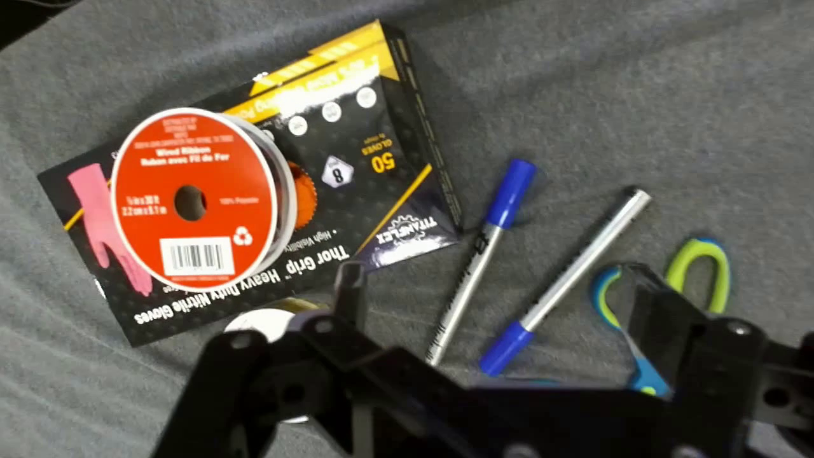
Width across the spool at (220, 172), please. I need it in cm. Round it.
Around 10 centimetres across.
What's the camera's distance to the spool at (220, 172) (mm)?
Estimated at 247 millimetres.
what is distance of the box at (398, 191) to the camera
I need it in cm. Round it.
About 27 centimetres from the camera.
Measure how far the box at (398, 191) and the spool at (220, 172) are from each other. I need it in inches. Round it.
About 4 inches.
